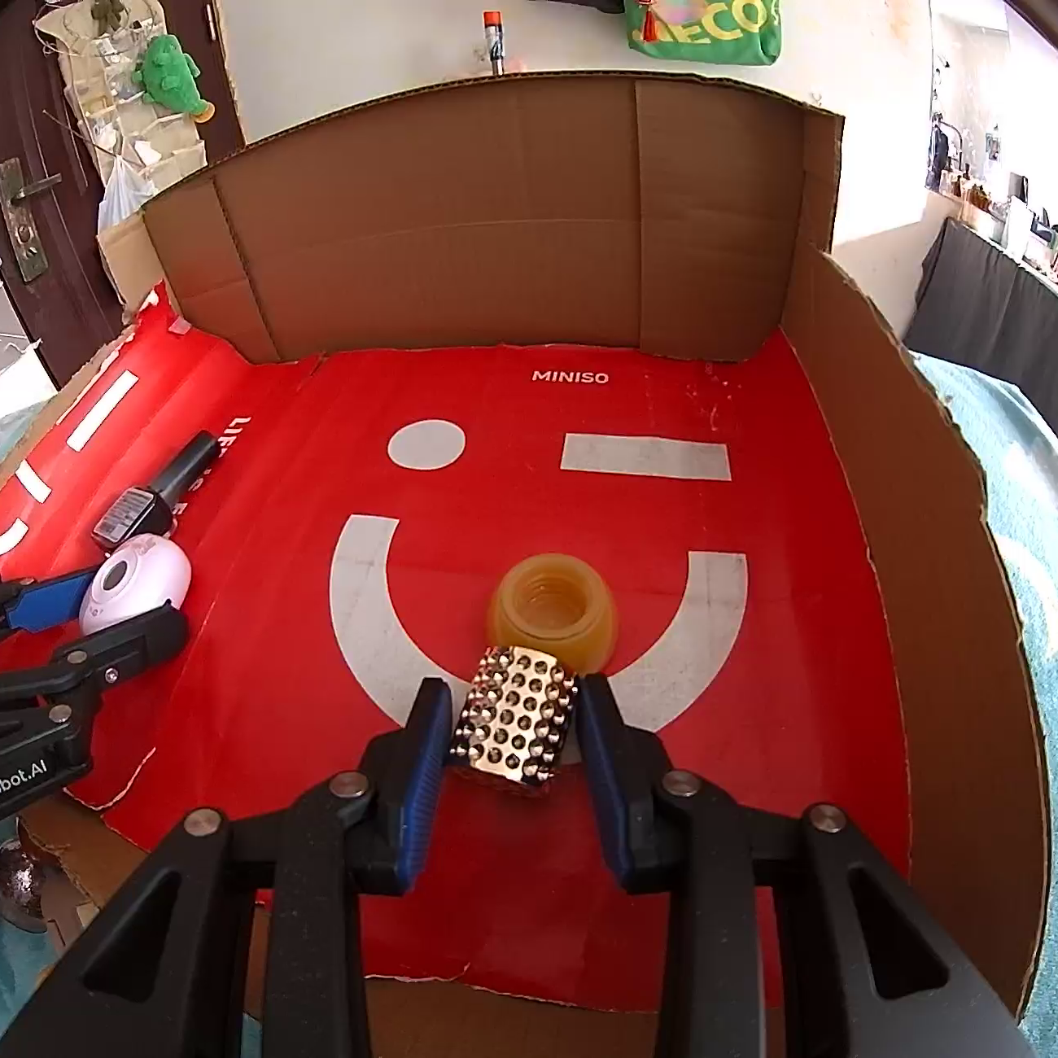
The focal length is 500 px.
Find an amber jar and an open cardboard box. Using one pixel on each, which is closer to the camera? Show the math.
Amber jar: pixel (551, 607), depth ≈ 13.0 cm
Open cardboard box: pixel (476, 228), depth ≈ 18.7 cm
Compare the depths: 13.0 < 18.7
Closer to the camera: amber jar
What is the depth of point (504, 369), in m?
0.227
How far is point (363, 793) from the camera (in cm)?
7.4
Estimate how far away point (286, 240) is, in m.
0.200
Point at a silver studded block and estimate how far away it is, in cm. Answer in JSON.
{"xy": [516, 719], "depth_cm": 10.6}
